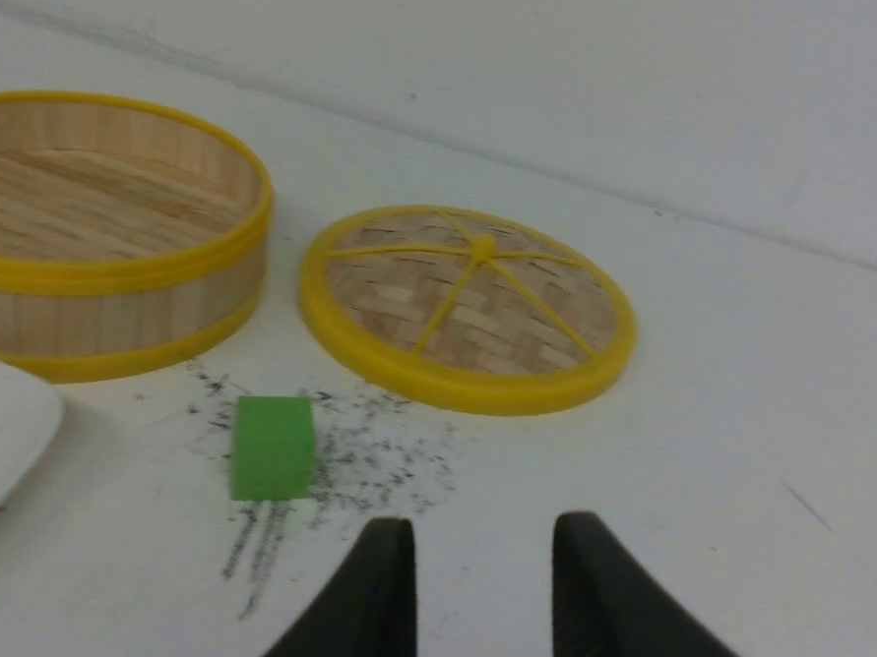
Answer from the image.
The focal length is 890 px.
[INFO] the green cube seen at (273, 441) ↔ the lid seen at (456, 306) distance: 0.169m
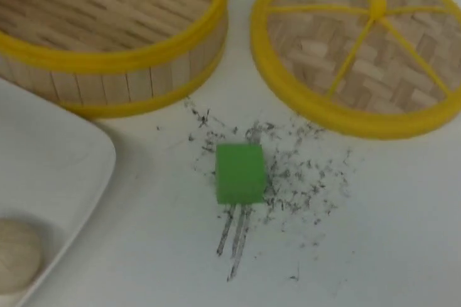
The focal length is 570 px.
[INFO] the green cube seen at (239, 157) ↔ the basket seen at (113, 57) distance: 0.114m
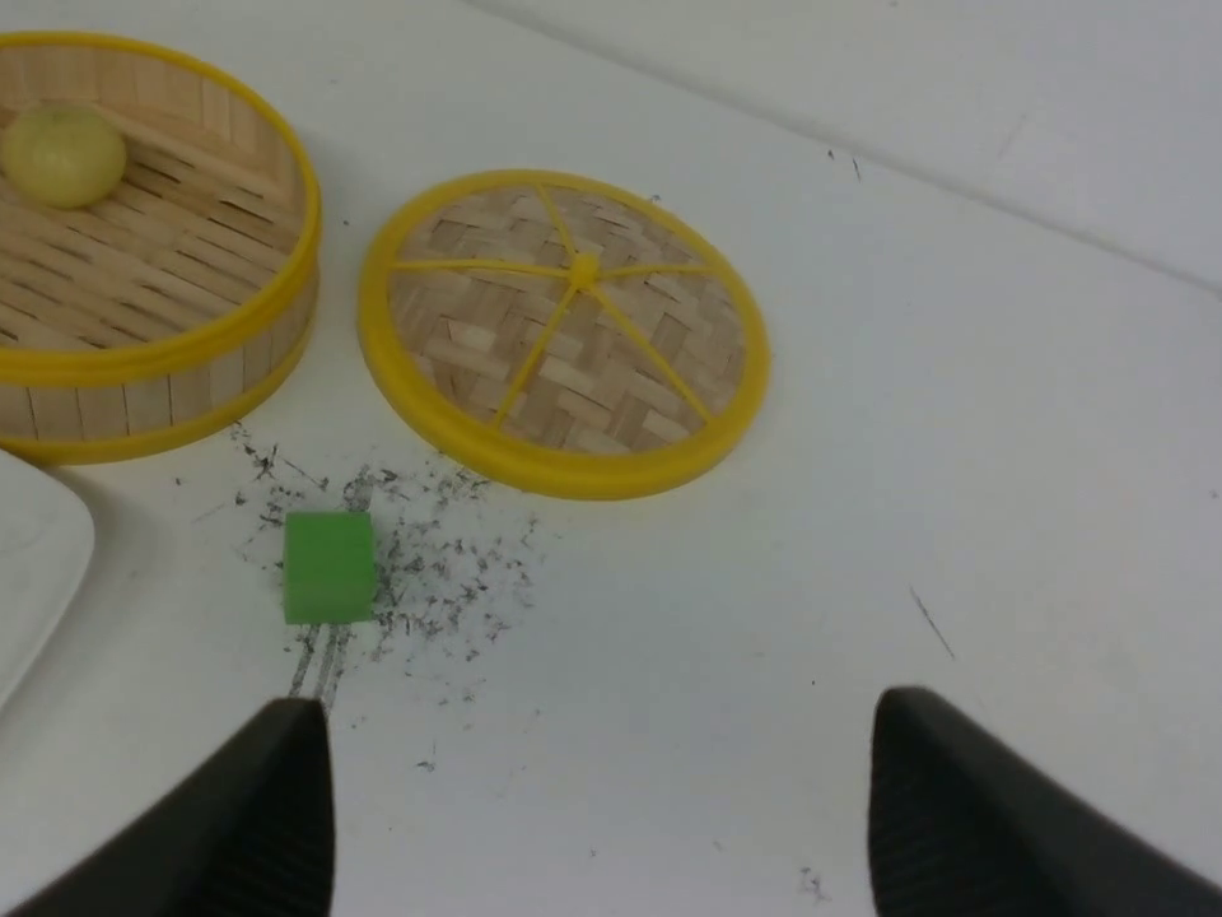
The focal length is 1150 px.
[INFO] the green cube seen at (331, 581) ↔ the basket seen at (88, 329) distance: 0.167m
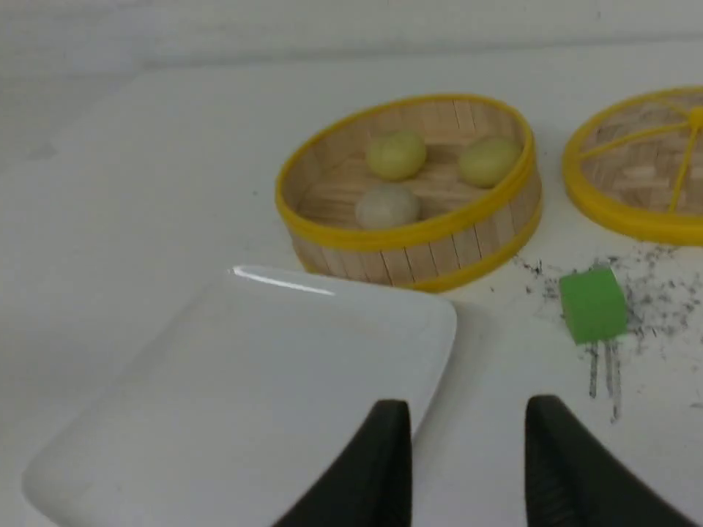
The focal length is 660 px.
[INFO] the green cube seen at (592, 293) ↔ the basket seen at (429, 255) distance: 0.123m
